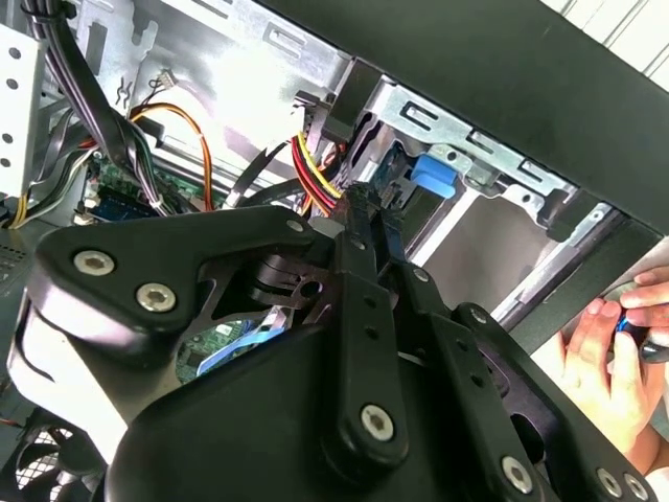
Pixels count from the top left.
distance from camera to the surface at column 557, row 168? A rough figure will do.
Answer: 14 centimetres.
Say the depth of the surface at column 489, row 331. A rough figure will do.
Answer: 11 centimetres.
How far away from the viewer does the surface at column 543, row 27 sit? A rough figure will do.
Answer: 11 centimetres.
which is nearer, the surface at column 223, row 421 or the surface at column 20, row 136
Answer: The surface at column 223, row 421.
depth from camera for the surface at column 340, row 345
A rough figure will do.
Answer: 8 centimetres.
